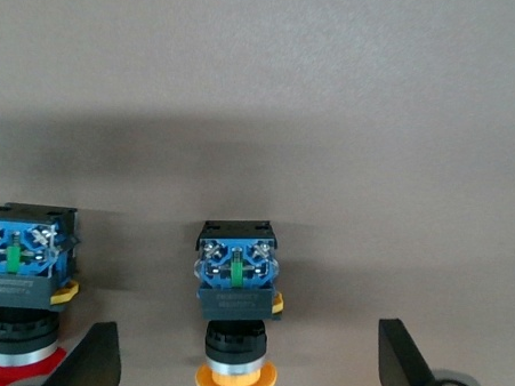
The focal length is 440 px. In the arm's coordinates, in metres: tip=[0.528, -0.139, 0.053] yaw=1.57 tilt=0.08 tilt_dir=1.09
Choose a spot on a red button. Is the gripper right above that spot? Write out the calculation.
Red button: at (18, 304)
Spot straight below the gripper: (247, 290)
Error right in the image ≈ -0.098 m
Error up in the image ≈ -0.001 m
Image right, in the arm's axes = (cos(yaw), sin(yaw)) = (cos(1.57), sin(1.57)) = (0.001, 1.000)
Image up, in the arm's axes = (-sin(yaw), cos(yaw)) = (-1.000, 0.001)
Move = error right × image right + error up × image up = -0.098 × (0.001, 1.000) + (-0.001) × (-1.000, 0.001) = (0.001, -0.098) m
Target = tip + move = (0.528, -0.139) + (0.001, -0.098) = (0.529, -0.237) m
Length of the move = √(0.001² + (-0.098)²) = 0.098 m
Lined up (within 0.02 m)? 0.098 ≥ 0.02, so no
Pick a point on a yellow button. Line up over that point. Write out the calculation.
Yellow button: at (238, 315)
Spot straight below the gripper: (247, 290)
Error right in the image ≈ -0.004 m
Error up in the image ≈ -0.012 m
Image right, in the arm's axes = (cos(yaw), sin(yaw)) = (cos(1.57), sin(1.57)) = (0.001, 1.000)
Image up, in the arm's axes = (-sin(yaw), cos(yaw)) = (-1.000, 0.001)
Move = error right × image right + error up × image up = -0.004 × (0.001, 1.000) + (-0.012) × (-1.000, 0.001) = (0.012, -0.004) m
Target = tip + move = (0.528, -0.139) + (0.012, -0.004) = (0.540, -0.143) m
Length of the move = √(0.012² + (-0.004)²) = 0.013 m
Already lined up (within 0.02 m)? 0.013 < 0.02, so yes
